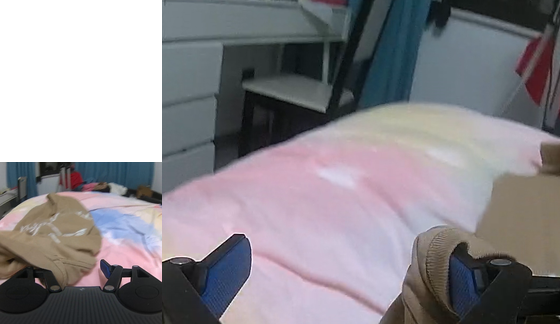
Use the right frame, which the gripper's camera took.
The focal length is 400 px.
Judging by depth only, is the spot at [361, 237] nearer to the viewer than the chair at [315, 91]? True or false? True.
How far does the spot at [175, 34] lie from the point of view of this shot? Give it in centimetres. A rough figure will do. It's about 97 cm away.
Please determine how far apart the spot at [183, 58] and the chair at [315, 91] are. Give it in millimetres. 664 mm
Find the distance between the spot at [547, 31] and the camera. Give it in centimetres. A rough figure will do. 116 cm.
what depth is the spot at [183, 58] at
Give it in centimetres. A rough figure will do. Estimated at 102 cm.
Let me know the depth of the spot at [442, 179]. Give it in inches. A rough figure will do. Close to 19 in.
